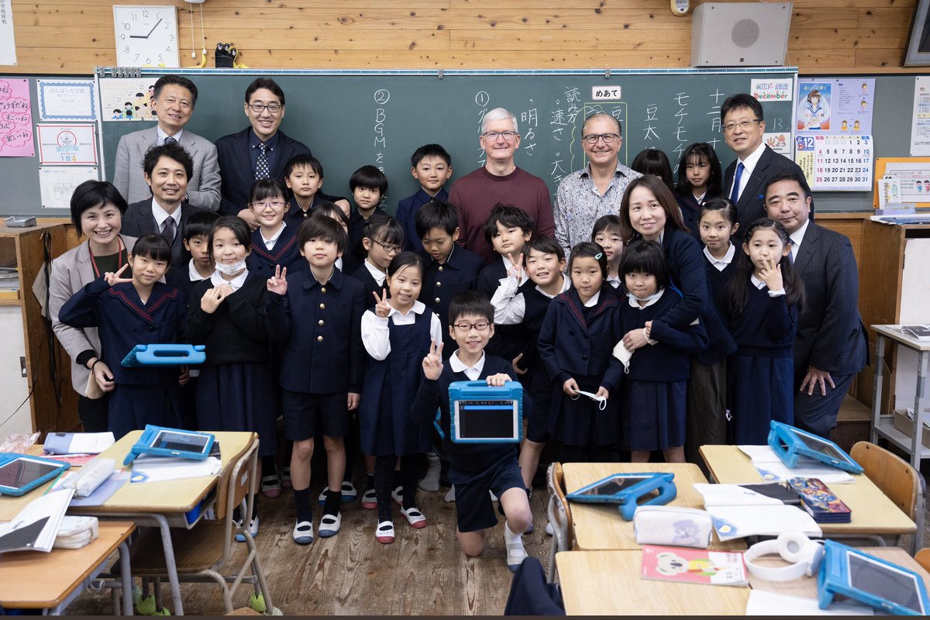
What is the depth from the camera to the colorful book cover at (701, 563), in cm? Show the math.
Edge pixels: (641, 562), (746, 569)
Real size across the view ≈ 24.2 cm
Size in the image = √((746 − 641)² + (569 − 562)²) = 105 px
Focal length ≈ 800 px
Distance = focal length × real size / size in the image = 800 × 24.2 / 105 = 184.4 cm
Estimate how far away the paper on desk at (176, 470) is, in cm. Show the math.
Edge pixels: (131, 470), (222, 468)
Real size across the view ≈ 27.7 cm
Size in the image = √((222 − 131)² + (470 − 468)²) = 91 px
Distance = focal length × real size / size in the image = 800 × 27.7 / 91 = 243.5 cm
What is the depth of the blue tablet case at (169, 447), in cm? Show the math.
Edge pixels: (132, 446), (215, 442)
Real size across the view ≈ 25.7 cm
Size in the image = √((215 − 132)² + (446 − 442)²) = 83 px
Distance = focal length × real size / size in the image = 800 × 25.7 / 83 = 247.7 cm
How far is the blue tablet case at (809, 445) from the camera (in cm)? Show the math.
Edge pixels: (767, 436), (862, 473)
Real size across the view ≈ 30.8 cm
Size in the image = √((862 − 767)² + (473 − 436)²) = 102 px
Distance = focal length × real size / size in the image = 800 × 30.8 / 102 = 241.6 cm
